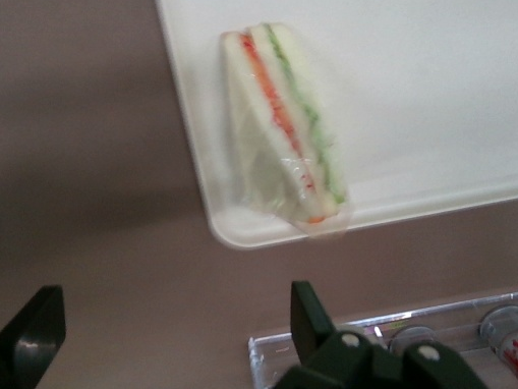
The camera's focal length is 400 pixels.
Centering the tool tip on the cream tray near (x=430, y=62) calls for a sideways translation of 17.2 centimetres right.
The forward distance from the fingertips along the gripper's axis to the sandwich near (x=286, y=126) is 16.2 centimetres.
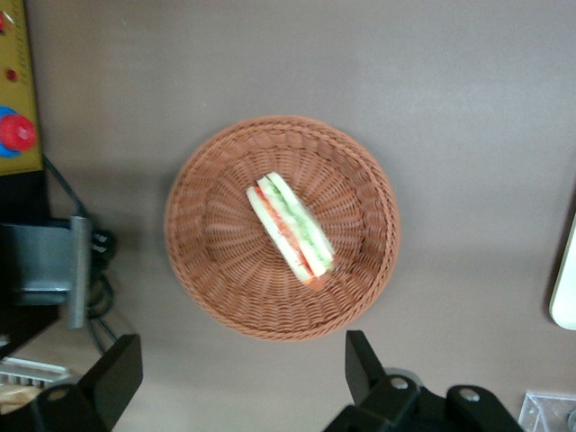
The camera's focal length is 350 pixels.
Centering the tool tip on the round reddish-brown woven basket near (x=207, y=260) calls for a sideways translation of 10.2 centimetres left.
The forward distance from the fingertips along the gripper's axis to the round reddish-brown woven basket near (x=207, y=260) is 31.9 centimetres.
